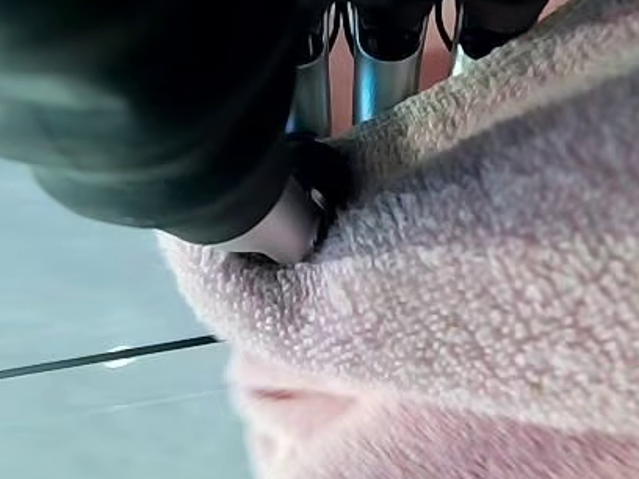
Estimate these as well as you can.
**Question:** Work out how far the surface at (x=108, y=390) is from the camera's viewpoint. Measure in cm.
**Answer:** That's 32.4 centimetres.

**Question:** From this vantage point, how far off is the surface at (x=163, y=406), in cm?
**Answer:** The camera is 32.1 centimetres from the surface at (x=163, y=406).

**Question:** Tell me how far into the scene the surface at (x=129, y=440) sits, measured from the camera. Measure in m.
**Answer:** It's about 0.333 metres away.

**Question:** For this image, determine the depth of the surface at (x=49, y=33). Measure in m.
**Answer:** That's 0.047 metres.

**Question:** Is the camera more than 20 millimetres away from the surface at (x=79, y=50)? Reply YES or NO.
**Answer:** YES

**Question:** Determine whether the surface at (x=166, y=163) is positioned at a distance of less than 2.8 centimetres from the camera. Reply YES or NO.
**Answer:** NO

